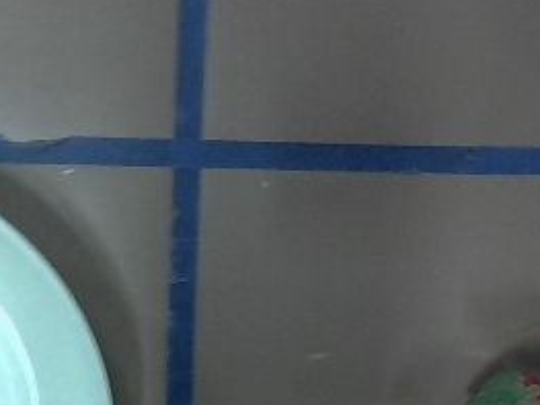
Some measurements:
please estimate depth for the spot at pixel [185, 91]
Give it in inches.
Around 13.2 inches.

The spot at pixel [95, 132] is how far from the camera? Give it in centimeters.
Around 33.5 centimeters.

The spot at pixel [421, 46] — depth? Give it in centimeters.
Around 33.6 centimeters.

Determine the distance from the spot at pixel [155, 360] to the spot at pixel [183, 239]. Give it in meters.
Around 0.046 meters.

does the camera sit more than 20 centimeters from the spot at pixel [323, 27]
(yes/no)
Yes.

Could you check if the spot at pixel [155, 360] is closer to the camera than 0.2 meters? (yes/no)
No.

